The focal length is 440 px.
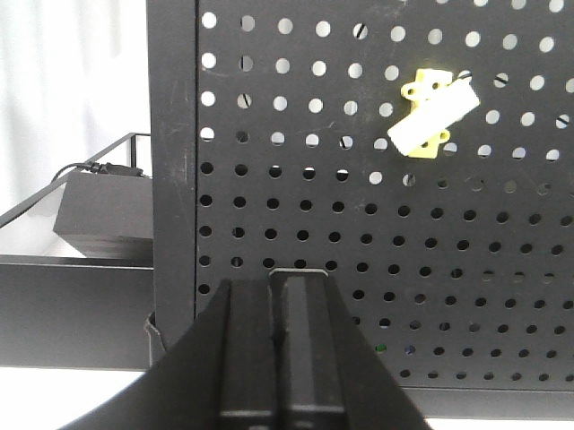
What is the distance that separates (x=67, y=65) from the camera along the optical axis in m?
0.857

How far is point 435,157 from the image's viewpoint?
0.202 meters

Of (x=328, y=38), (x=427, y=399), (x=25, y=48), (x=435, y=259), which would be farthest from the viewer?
(x=25, y=48)

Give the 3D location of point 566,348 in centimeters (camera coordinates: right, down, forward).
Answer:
(15.6, 8.3, 23.9)

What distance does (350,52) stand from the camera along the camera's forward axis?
7.33 inches

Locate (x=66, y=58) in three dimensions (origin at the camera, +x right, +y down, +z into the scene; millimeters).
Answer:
(-402, -263, 853)

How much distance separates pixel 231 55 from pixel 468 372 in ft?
0.676

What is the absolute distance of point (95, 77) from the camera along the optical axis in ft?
2.898

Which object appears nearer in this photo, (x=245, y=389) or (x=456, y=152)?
(x=245, y=389)

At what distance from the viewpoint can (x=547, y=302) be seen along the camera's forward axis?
0.229m

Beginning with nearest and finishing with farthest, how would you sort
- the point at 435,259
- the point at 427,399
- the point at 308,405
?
the point at 308,405
the point at 435,259
the point at 427,399

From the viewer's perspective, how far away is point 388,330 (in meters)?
0.233

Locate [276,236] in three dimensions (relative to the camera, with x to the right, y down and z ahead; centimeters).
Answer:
(0.0, 2.0, 21.4)

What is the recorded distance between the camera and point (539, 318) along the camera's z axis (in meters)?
0.232

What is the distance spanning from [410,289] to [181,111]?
0.142 m

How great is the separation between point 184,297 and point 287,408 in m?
0.158

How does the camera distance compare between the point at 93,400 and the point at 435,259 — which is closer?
the point at 435,259

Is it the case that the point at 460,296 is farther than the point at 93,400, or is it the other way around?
the point at 93,400

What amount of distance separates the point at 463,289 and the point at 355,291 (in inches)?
2.11

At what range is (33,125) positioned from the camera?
909 millimetres

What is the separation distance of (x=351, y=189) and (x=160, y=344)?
0.126m

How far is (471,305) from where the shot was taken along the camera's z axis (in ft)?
0.749

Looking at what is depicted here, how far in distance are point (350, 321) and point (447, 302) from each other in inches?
6.27
